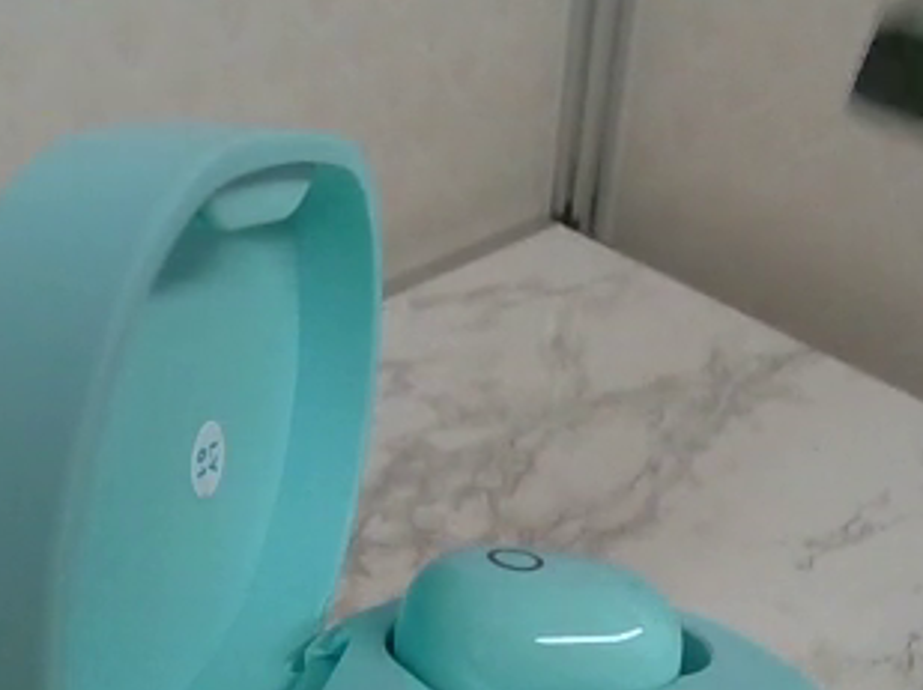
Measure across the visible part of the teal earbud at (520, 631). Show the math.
Real span ≈ 2.1 cm
Opposite edges: (392, 631), (679, 631)
Span in the image = 679 - 392 = 287 px
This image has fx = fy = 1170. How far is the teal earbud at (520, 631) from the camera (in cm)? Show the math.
Distance = focal length · real span / span in the image = 1170 · 2.1 / 287 = 8.6 cm
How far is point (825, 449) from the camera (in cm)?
70.2
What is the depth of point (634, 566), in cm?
60.4
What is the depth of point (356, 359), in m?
0.094
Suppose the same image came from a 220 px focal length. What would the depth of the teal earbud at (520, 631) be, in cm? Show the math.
Distance = focal length · real span / span in the image = 220 · 2.1 / 287 = 1.6 cm
